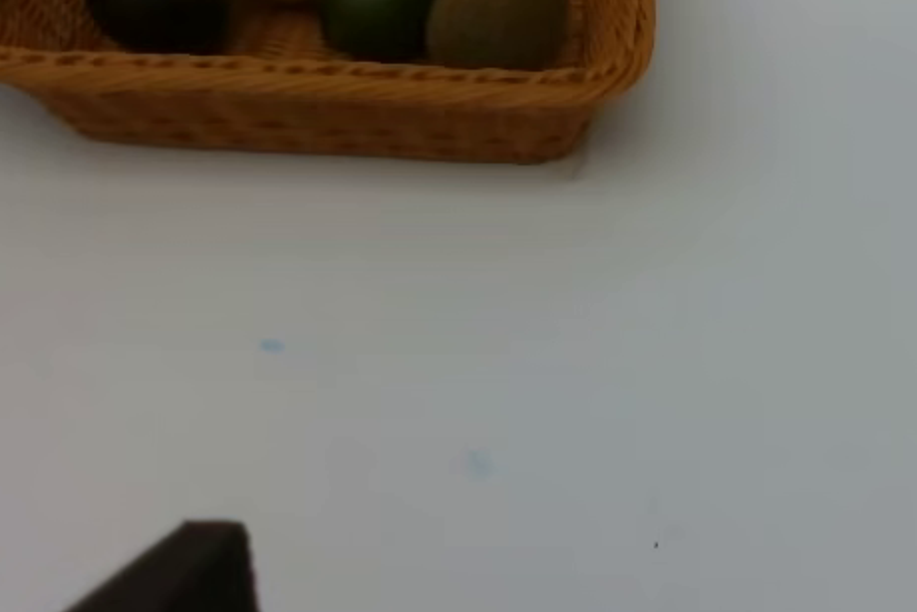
the tan basket @ column 280, row 90 z-depth = 0.481 m.
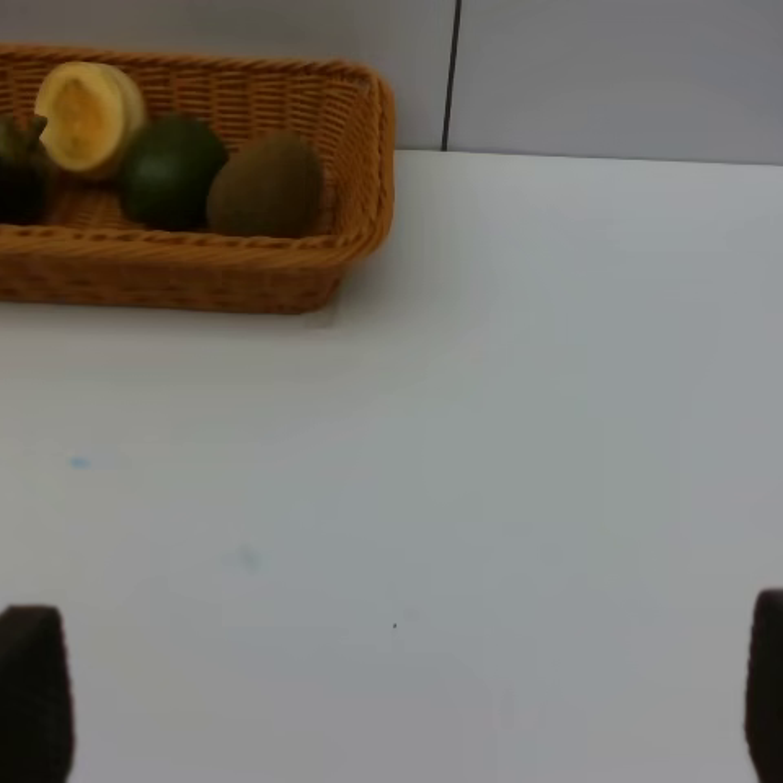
the tan basket @ column 87, row 256 z-depth = 0.481 m.
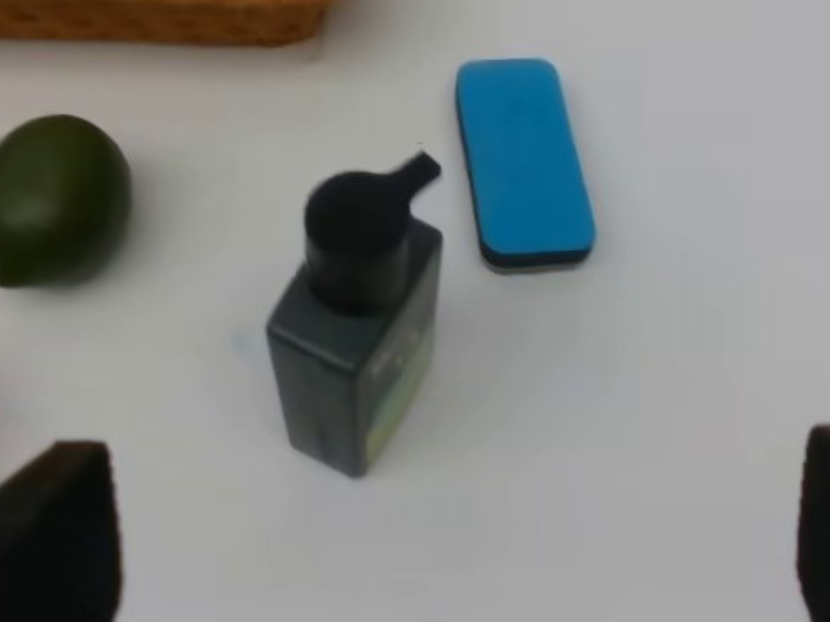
the green fruit @ column 50, row 211 z-depth = 0.387 m.
